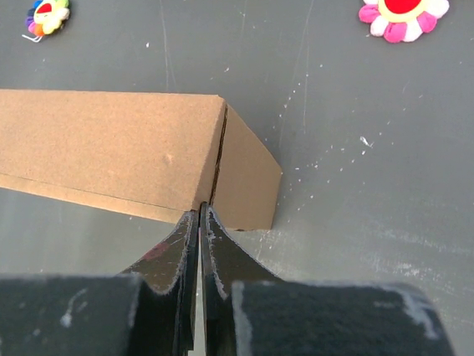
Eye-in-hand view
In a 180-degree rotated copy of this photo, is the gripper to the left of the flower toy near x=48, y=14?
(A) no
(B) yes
B
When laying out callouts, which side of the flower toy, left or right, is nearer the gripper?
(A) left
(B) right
B
